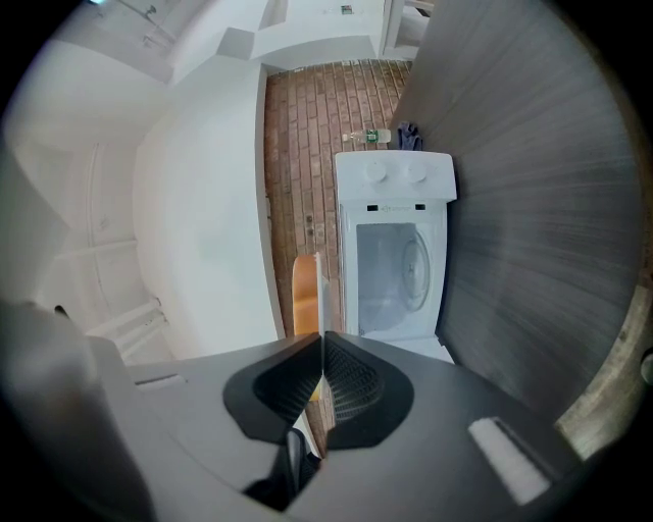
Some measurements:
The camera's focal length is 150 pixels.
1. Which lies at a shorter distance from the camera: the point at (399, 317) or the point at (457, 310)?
the point at (457, 310)
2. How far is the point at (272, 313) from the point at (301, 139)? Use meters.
0.986 m
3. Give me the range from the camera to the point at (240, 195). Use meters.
0.694 m
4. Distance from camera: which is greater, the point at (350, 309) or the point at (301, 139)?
the point at (301, 139)
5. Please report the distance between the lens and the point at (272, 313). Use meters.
0.816 m
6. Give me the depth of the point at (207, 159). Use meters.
0.675 m
